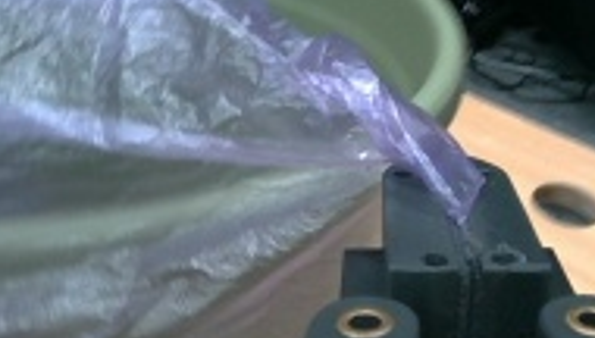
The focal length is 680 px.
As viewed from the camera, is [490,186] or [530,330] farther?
[490,186]

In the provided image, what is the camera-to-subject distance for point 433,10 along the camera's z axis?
0.698 ft

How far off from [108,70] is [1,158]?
0.110 feet

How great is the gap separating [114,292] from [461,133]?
1.438 feet

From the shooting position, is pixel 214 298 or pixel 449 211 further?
pixel 214 298

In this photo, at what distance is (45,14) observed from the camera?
17.1cm

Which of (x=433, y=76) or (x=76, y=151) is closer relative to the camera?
(x=76, y=151)

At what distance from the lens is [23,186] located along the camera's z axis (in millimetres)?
139

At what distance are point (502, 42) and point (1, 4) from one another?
214.8 cm

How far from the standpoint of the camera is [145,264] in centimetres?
12.7

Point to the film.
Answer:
(408, 136)

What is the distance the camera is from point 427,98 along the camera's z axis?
167mm

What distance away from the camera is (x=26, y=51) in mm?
166

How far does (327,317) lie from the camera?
0.071m

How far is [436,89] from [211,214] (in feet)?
0.232

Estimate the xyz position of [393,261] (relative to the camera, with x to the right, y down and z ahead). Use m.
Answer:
(0.011, 0.011, 0.078)

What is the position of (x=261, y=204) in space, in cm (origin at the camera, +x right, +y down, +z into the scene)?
(-0.6, 0.7, 13.3)

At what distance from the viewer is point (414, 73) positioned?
214 millimetres
